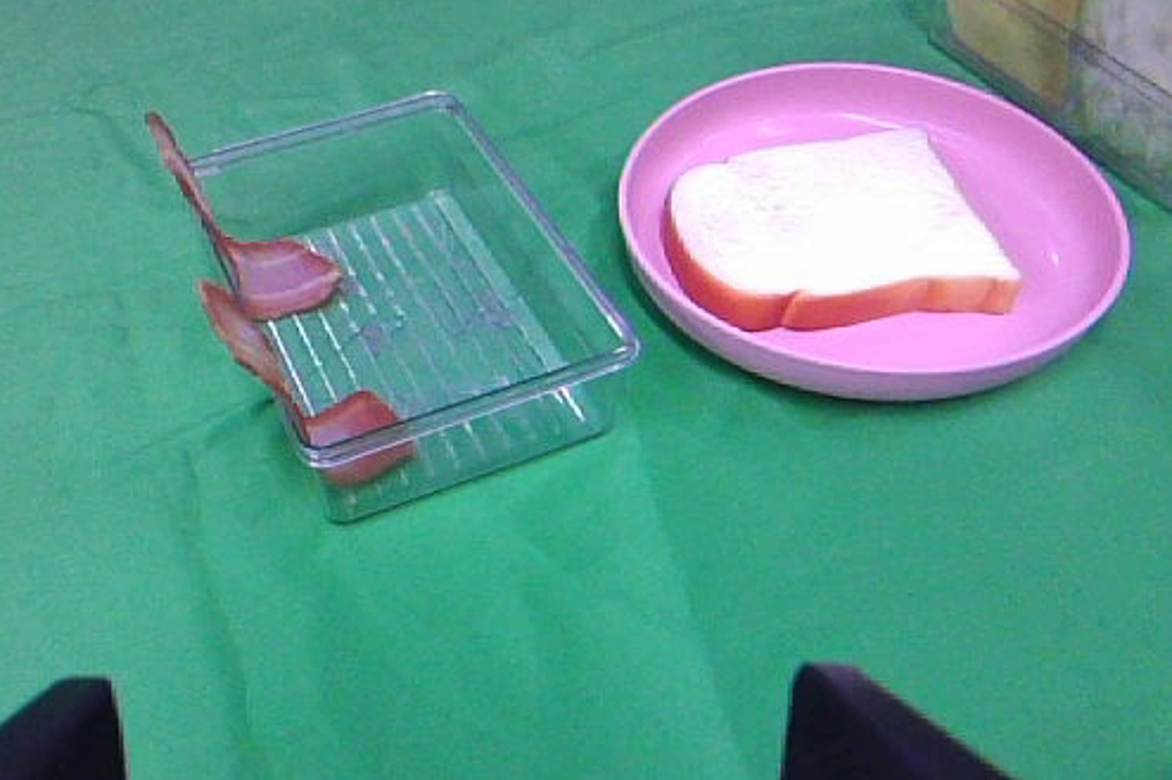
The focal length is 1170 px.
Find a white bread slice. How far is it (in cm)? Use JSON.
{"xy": [845, 231], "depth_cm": 50.5}
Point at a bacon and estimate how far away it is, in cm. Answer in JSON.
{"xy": [281, 278], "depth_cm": 53.3}
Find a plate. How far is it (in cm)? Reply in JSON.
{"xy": [1047, 202], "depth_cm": 52.9}
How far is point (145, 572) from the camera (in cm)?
43.5
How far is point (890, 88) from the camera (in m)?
0.570
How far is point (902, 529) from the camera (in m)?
0.433
